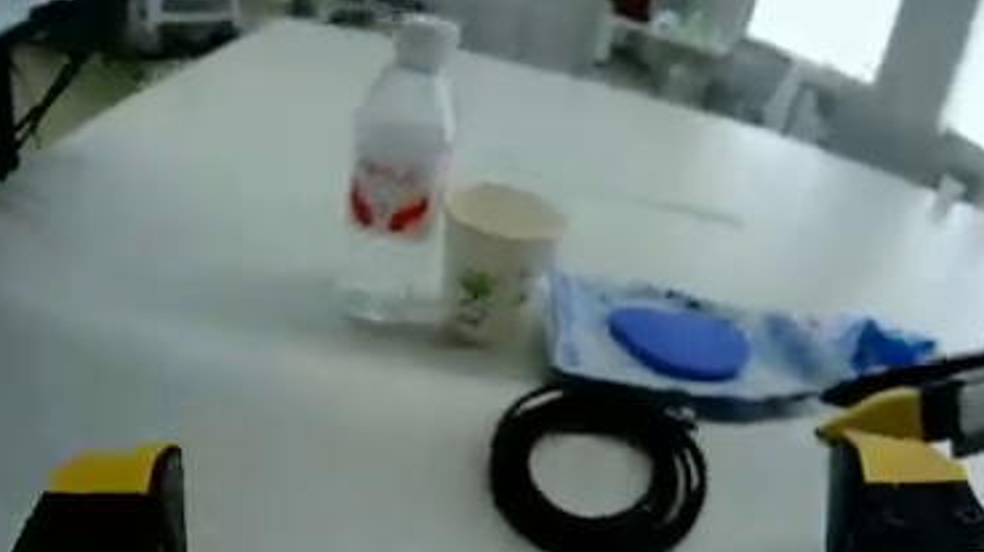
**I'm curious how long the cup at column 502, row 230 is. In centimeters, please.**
9.5

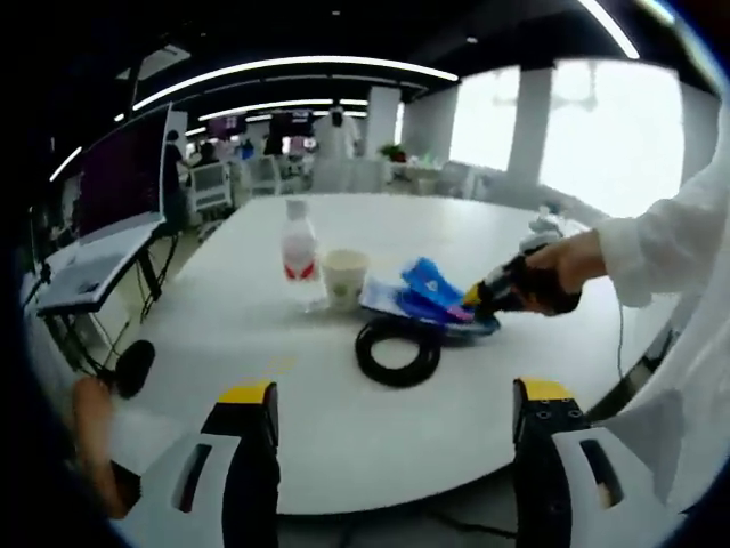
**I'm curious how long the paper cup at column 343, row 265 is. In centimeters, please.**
9.5

